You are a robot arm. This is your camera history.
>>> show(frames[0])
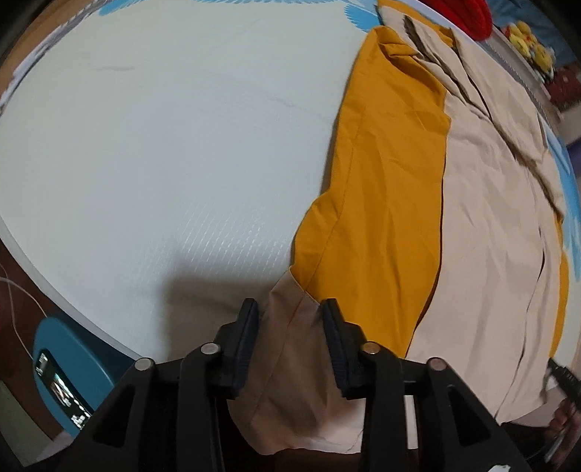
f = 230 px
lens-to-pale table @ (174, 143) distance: 0.139 meters
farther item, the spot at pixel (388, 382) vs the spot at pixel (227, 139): the spot at pixel (227, 139)
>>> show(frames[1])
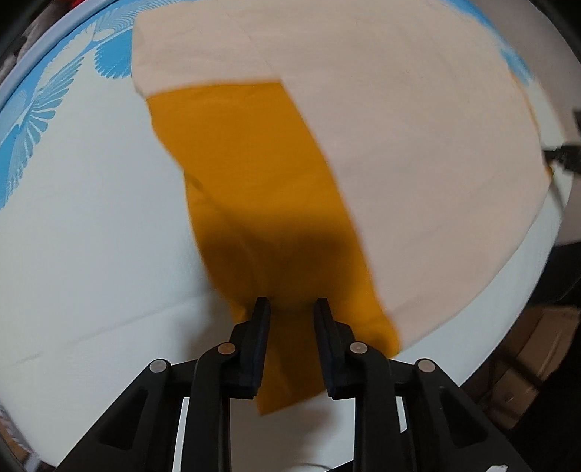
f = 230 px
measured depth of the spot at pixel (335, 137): 0.135 meters
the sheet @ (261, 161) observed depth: 0.125 meters
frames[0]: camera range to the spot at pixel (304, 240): 0.130 meters
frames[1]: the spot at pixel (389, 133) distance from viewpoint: 0.139 meters
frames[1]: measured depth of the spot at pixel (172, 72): 0.123 meters
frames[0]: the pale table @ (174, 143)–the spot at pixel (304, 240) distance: 0.115 meters
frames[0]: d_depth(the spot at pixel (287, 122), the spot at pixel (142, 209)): 0.029 meters
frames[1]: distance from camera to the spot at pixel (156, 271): 0.128 meters
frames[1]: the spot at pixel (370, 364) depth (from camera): 0.066 meters
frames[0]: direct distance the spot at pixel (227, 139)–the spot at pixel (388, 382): 0.163 meters
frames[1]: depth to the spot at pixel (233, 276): 0.121 meters
